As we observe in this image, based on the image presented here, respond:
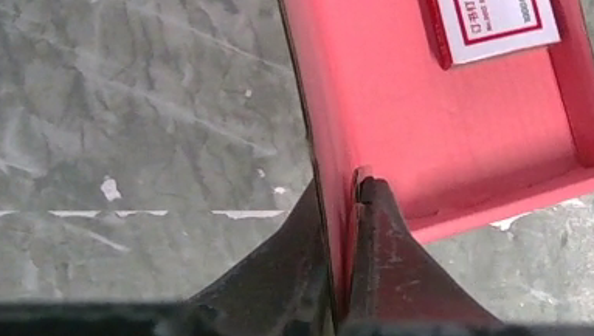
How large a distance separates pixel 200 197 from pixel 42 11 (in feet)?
0.284

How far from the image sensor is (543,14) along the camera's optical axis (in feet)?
0.678

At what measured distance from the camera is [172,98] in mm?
246

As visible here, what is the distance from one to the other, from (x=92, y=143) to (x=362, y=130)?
98mm

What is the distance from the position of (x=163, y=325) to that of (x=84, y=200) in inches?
8.98

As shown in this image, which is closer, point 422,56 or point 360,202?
point 360,202

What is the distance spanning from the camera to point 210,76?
24.3cm

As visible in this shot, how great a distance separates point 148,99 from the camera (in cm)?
24.7

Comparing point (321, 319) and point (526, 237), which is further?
point (526, 237)

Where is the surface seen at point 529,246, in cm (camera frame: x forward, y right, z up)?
(23.9, 8.5, -2.9)

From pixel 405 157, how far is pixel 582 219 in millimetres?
73

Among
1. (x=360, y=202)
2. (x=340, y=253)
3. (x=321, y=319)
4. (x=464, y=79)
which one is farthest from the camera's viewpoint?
(x=464, y=79)

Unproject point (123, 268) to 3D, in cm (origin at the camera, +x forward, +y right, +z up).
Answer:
(25.5, -6.1, -3.6)

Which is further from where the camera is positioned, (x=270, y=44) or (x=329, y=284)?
(x=270, y=44)

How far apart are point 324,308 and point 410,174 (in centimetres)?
14.6

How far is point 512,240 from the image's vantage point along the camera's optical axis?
0.240 meters

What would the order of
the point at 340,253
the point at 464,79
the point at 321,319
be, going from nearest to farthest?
the point at 321,319
the point at 340,253
the point at 464,79

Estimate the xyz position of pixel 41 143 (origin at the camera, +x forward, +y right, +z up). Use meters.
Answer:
(0.253, -0.090, 0.010)

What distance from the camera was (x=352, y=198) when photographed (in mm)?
129

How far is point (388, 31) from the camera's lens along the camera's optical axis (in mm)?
222

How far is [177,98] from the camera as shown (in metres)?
0.246

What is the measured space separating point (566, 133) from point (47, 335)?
0.212m

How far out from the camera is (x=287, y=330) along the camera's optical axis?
0.071 metres
